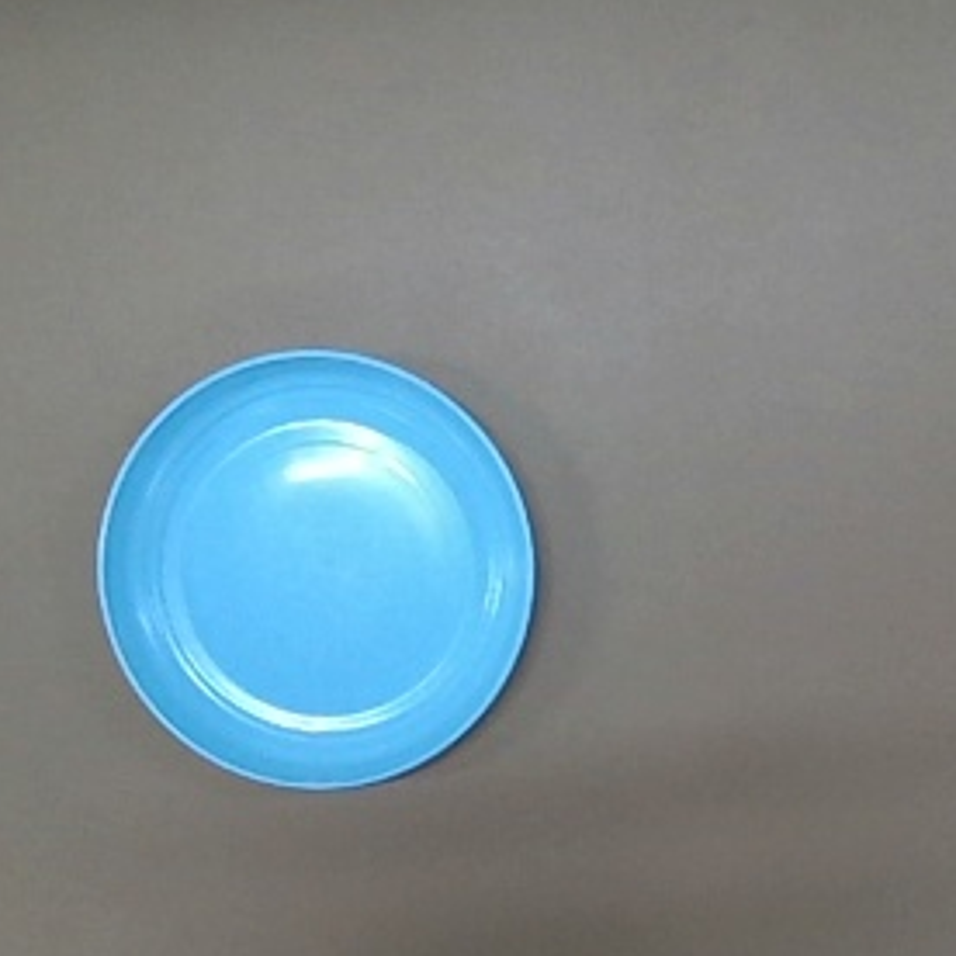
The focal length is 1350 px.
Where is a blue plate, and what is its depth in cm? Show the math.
Position in the image: (313, 555)
Edge pixels: (315, 351), (315, 788)
Apparent size = 788 - 351 = 437 px
True size ≈ 19.9 cm
Depth = focal length · true size / apparent size = 1350 · 19.9 / 437 = 61.5 cm
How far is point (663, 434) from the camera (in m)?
0.618
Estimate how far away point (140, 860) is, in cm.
64.0
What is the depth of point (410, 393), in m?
0.603
